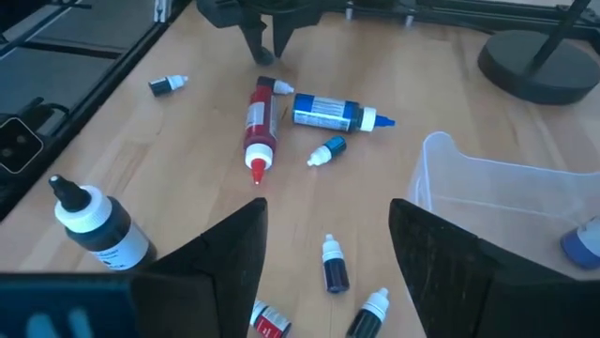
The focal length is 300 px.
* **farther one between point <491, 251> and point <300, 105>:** point <300, 105>
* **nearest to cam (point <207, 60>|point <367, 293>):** point <367, 293>
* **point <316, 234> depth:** 0.284 metres
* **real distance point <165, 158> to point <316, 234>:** 0.185 metres
